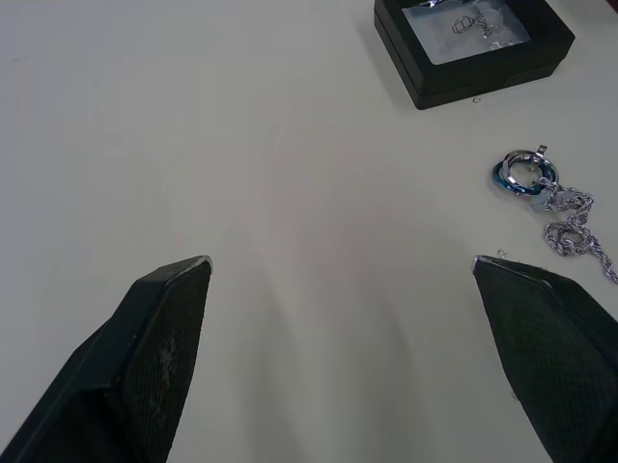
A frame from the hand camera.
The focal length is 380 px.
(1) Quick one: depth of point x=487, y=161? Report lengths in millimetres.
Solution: ~161 millimetres
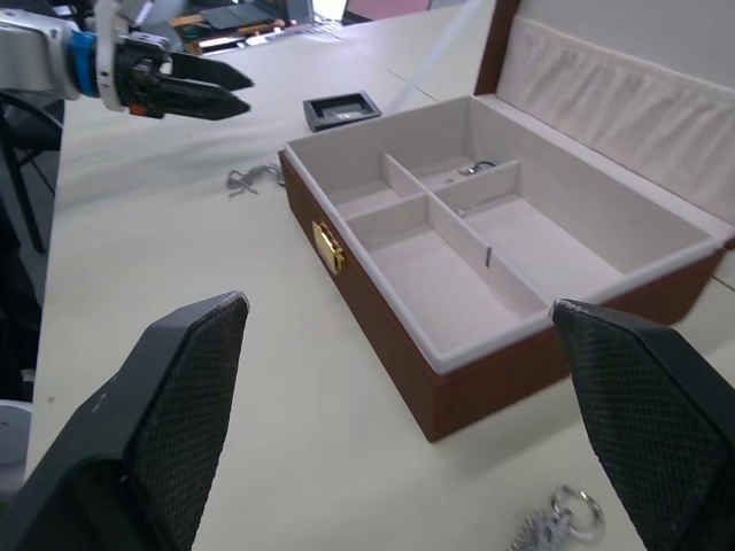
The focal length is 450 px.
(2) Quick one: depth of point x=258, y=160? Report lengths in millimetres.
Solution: ~425 millimetres
